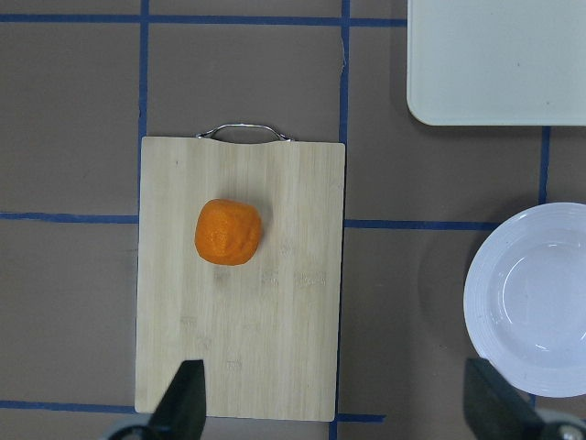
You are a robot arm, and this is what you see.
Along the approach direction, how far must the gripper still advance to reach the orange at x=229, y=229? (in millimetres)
285 millimetres

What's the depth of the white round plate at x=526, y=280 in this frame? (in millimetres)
510 millimetres

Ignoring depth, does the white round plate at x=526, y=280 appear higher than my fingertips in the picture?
yes

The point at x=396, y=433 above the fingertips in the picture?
no

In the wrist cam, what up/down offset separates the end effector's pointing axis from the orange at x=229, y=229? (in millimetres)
up: 17 millimetres

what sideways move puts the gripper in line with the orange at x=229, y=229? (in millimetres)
left: 83 millimetres

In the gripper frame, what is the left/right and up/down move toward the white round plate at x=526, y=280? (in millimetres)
right: 262 millimetres, then down: 52 millimetres

